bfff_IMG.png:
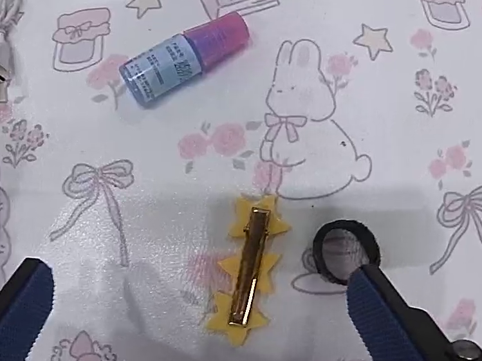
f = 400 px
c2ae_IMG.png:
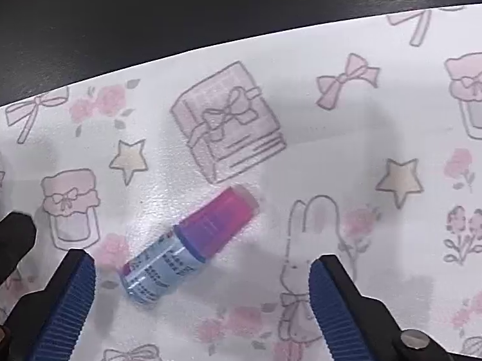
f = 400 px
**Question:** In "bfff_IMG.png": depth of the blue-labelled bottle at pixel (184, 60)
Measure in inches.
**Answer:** ~6.2 inches

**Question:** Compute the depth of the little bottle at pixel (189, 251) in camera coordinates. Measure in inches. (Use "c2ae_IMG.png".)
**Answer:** ~5.6 inches

